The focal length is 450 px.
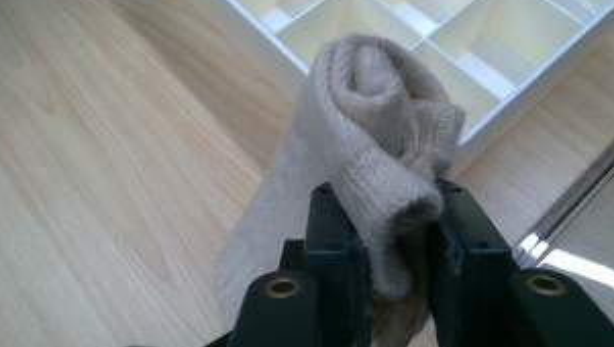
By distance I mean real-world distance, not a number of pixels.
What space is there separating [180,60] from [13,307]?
173mm

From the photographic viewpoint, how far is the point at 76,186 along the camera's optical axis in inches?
10.87

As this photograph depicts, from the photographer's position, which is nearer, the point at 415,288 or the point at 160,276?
the point at 415,288

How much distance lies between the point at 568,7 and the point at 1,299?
37.5cm

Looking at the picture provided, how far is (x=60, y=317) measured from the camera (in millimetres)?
246

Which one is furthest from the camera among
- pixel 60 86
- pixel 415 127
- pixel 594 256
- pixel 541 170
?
pixel 60 86

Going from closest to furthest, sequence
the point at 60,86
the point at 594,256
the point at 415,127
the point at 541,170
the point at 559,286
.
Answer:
the point at 559,286, the point at 415,127, the point at 594,256, the point at 541,170, the point at 60,86

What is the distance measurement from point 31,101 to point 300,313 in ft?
1.02

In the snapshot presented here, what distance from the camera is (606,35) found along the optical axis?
240 millimetres

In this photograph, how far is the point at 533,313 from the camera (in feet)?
0.19

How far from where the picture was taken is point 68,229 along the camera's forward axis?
266mm

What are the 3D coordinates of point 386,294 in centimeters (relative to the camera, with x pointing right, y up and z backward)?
(1.5, -2.3, -8.3)

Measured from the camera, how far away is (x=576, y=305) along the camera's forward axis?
5.9 cm

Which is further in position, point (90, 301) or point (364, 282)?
point (90, 301)

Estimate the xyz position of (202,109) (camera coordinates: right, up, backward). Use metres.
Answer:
(-0.064, 0.040, -0.284)

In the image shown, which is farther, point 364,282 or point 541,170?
point 541,170

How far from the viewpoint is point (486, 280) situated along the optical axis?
0.227ft

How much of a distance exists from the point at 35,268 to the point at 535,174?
28.3 centimetres

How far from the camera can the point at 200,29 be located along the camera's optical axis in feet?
1.02

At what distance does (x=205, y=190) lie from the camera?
26.2 cm

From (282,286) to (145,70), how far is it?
0.27m

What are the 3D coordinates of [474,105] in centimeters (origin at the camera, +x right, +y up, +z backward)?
(8.7, 3.6, -22.5)

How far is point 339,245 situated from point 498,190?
19.1cm
